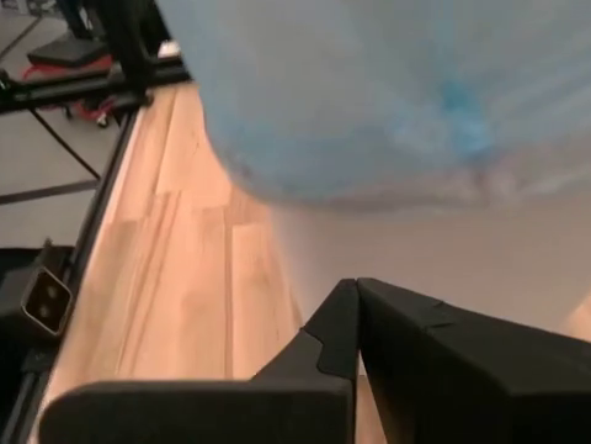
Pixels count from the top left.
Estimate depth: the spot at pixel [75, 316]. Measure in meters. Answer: 0.350 m from the camera.
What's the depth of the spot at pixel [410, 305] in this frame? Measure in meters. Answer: It's roughly 0.081 m from the lens.
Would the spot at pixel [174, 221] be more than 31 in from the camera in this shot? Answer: No.
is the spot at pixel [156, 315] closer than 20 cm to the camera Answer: No.
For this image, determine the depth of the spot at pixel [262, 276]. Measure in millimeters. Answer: Close to 351 mm.
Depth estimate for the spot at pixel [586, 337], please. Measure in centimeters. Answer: Around 26.7 cm.
